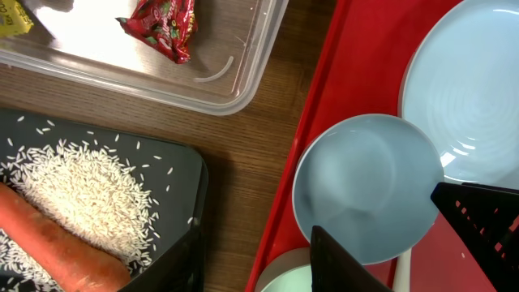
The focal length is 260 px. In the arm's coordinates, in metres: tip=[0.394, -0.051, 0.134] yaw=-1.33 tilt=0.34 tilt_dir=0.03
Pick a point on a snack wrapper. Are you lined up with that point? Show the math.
Snack wrapper: at (160, 23)
Going straight down, the gripper lands at: (246, 164)
Error right in the picture ≈ -0.061 m
Error up in the picture ≈ 0.107 m
Picture right, in the arm's axes = (cos(yaw), sin(yaw)) = (cos(-1.33), sin(-1.33)) = (0.238, -0.971)
Picture up, in the arm's axes = (-sin(yaw), cos(yaw)) = (0.971, 0.238)
Move = error right × picture right + error up × picture up = -0.061 × (0.238, -0.971) + 0.107 × (0.971, 0.238) = (0.089, 0.085) m
Target = tip + move = (0.394, -0.051) + (0.089, 0.085) = (0.483, 0.034) m
Distance to move = √(0.089² + 0.085²) = 0.123 m
Lined up (within 0.02 m)? 0.123 ≥ 0.02, so no
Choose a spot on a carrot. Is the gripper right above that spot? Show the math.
Carrot: at (85, 270)
Going straight down, the gripper lands at: (246, 164)
Error right in the picture ≈ -0.130 m
Error up in the picture ≈ -0.080 m
Picture right, in the arm's axes = (cos(yaw), sin(yaw)) = (cos(-1.33), sin(-1.33)) = (0.238, -0.971)
Picture up, in the arm's axes = (-sin(yaw), cos(yaw)) = (0.971, 0.238)
Move = error right × picture right + error up × picture up = -0.130 × (0.238, -0.971) + (-0.080) × (0.971, 0.238) = (-0.109, 0.107) m
Target = tip + move = (0.394, -0.051) + (-0.109, 0.107) = (0.285, 0.056) m
Distance to move = √((-0.109)² + 0.107²) = 0.153 m
Lined up (within 0.02 m)? 0.153 ≥ 0.02, so no
